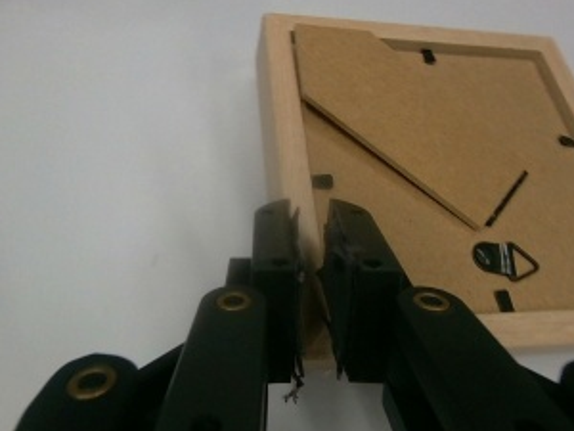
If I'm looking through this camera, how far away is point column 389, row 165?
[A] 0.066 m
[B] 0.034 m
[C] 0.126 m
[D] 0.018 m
[C]
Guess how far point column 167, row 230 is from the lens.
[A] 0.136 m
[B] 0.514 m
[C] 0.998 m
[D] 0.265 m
[A]
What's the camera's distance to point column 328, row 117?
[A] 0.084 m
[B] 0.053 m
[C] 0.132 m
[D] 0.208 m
[C]
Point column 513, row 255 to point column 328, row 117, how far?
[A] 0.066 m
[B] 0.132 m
[A]
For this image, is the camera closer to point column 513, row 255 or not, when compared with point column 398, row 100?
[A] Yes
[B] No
[A]
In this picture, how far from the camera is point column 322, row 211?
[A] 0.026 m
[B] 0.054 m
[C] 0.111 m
[C]
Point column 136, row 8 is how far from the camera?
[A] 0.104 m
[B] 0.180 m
[B]
